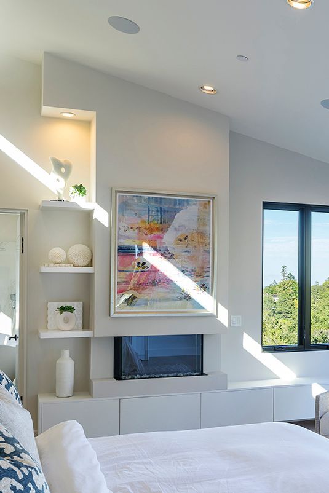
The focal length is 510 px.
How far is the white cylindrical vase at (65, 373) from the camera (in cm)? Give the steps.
Edges: (65, 349), (64, 397)
True span ≈ 40.3 cm
Span in pixels = √((65 - 64)² + (397 - 349)²) = 48 px
Depth = focal length × true span / span in pixels = 510 × 40.3 / 48 = 428.2 cm
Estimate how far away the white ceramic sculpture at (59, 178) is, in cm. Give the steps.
Edges: (60, 159), (61, 200)
True span ≈ 34.7 cm
Span in pixels = √((61 - 60)² + (200 - 159)²) = 41 px
Depth = focal length × true span / span in pixels = 510 × 34.7 / 41 = 431.6 cm
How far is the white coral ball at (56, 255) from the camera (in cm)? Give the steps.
Edges: (48, 255), (66, 255)
True span ≈ 15.6 cm
Span in pixels = 66 - 48 = 18 px
Depth = focal length × true span / span in pixels = 510 × 15.6 / 18 = 442.0 cm
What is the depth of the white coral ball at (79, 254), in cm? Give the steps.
Edges: (66, 255), (92, 255)
True span ≈ 21.5 cm
Span in pixels = 92 - 66 = 26 px
Depth = focal length × true span / span in pixels = 510 × 21.5 / 26 = 421.7 cm
